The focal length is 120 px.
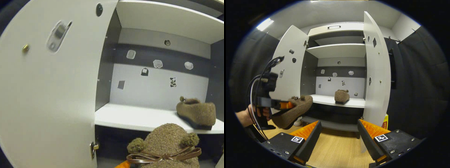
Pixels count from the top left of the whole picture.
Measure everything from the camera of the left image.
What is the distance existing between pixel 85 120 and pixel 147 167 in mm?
228

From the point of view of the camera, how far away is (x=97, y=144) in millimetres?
352

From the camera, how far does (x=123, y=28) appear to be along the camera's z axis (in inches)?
22.90

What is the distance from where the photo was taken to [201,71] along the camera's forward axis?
49.3 cm

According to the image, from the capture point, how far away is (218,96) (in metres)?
0.372

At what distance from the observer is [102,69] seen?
429 mm

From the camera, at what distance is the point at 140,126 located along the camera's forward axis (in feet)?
0.992

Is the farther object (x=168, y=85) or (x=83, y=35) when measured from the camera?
(x=168, y=85)

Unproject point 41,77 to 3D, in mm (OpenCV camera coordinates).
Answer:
(-89, -14, 132)

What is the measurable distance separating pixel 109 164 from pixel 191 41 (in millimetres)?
766

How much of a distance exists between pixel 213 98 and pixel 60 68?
0.599 m

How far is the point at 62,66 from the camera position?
0.174 meters

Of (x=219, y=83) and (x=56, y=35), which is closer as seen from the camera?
(x=56, y=35)

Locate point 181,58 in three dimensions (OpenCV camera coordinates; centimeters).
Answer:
(33.3, -15.7, 51.9)

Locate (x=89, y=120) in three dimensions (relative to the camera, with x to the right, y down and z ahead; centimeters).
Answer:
(-6.4, 10.5, 30.6)

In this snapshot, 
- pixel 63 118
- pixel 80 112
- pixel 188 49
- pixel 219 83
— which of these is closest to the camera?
pixel 63 118

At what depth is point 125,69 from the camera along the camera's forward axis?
58.1cm

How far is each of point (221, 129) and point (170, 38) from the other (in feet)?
1.725

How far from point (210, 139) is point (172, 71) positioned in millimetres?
417

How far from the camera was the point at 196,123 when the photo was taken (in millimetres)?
252

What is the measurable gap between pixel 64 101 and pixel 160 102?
1.570 feet

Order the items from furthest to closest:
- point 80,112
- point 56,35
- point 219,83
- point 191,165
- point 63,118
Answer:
point 219,83 > point 80,112 > point 63,118 > point 56,35 > point 191,165
